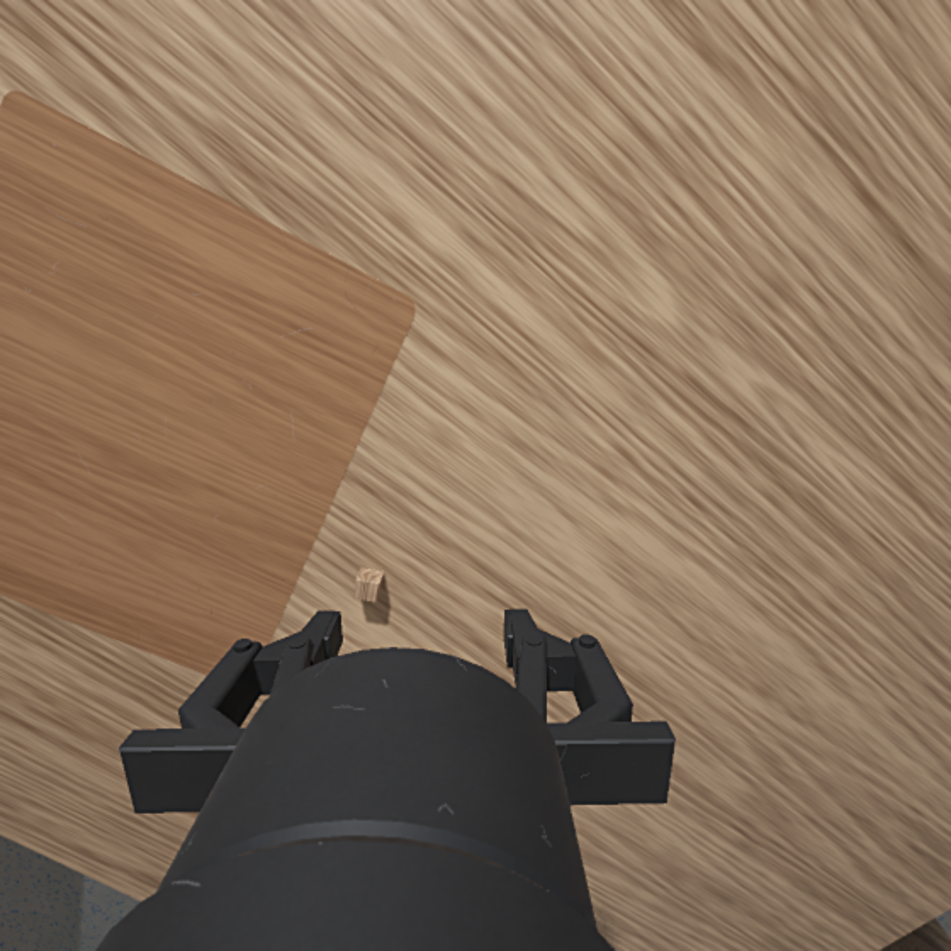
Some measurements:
### What planar move lines the claw up with the point at 746,671, no forward motion?
[A] 9.7 inches left / 7.1 inches up
[B] 9.7 inches right / 7.1 inches down
[C] 9.7 inches left / 7.1 inches down
[D] 9.7 inches right / 7.1 inches up
[B]

### Operator question: how far should I jog the arm left/right and up/down to center on the point at 559,352?
[A] 3.0 inches right / 3.1 inches up
[B] 3.0 inches left / 3.1 inches down
[C] 3.0 inches right / 3.1 inches down
[D] 3.0 inches left / 3.1 inches up
[A]

### Determine whether the point at 126,457 is within 18 inches of the end-effector fingertips.
[A] Yes
[B] No
[A]

### How far must the arm move sideways so the gripper is aligned with the block?
[A] 2.3 inches left
[B] 2.3 inches right
[A]

### Along the gripper's pointing direction, how far is the fingertip plane from the block?
[A] 7.6 inches
[B] 33.2 inches
[C] 3.7 inches
[D] 15.9 inches
[A]

### How far ahead of the fingertips is the point at 559,352, measured along the gripper's pointing direction?
[A] 13.9 inches
[B] 7.8 inches
[C] 43.9 inches
[D] 24.7 inches
[B]

